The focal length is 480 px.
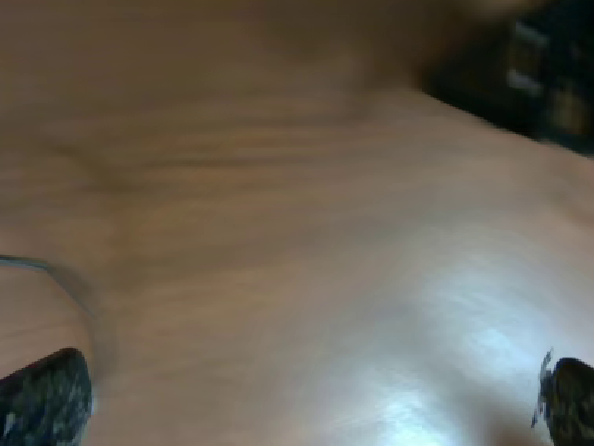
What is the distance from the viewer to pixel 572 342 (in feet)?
1.185

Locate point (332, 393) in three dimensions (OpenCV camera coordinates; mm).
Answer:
(23, 108, 303)

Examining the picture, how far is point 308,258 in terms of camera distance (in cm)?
29.2

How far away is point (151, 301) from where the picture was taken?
26.8 centimetres

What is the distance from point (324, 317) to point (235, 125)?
0.128 m

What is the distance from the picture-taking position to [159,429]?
0.274 meters

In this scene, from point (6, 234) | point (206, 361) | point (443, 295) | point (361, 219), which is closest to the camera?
point (6, 234)

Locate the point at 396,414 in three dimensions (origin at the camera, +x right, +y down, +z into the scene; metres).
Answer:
(0.067, 0.128, 0.318)

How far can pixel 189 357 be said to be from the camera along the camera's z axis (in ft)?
0.904

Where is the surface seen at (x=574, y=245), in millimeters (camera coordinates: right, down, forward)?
(215, 18, 354)

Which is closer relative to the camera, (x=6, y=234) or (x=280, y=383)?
(x=6, y=234)

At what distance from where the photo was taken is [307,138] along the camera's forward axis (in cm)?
28.6

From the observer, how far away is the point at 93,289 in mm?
259

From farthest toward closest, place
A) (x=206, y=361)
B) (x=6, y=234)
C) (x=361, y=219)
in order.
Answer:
(x=361, y=219)
(x=206, y=361)
(x=6, y=234)

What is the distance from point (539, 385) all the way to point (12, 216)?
14.46 inches

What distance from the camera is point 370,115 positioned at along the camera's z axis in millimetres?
297

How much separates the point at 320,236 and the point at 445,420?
0.162 m

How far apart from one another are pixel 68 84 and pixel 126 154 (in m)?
0.044

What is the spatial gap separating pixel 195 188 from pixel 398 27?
0.164 metres

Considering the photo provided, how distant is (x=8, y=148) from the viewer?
0.796 ft

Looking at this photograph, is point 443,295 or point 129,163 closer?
point 129,163

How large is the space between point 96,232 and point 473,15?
0.275 meters
